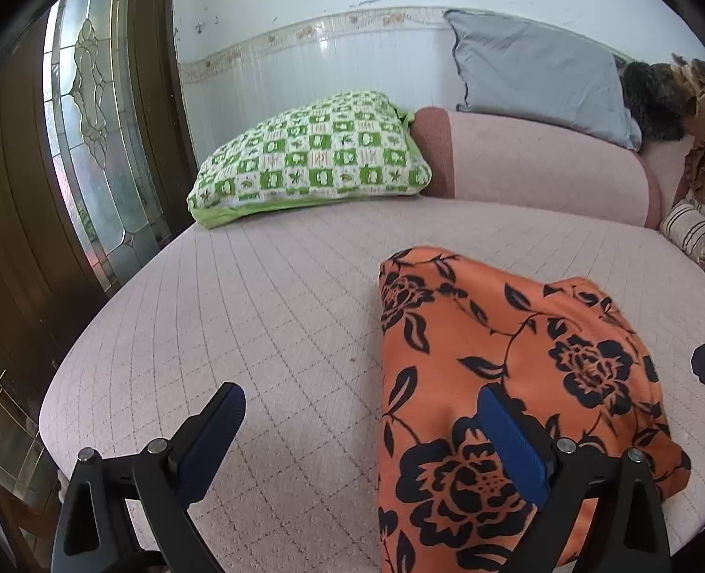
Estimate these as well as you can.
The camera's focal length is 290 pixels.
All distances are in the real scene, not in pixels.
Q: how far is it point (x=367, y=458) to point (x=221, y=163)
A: 60.1 centimetres
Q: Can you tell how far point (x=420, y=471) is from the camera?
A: 10.8 centimetres
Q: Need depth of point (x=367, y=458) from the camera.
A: 17.1 centimetres
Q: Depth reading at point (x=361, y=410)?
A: 20.4 centimetres
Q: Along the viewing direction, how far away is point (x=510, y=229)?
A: 45.4 centimetres
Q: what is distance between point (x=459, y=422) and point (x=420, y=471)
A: 3.4 centimetres
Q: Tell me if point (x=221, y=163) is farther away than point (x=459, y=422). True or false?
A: True
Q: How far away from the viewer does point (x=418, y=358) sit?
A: 15.7 centimetres
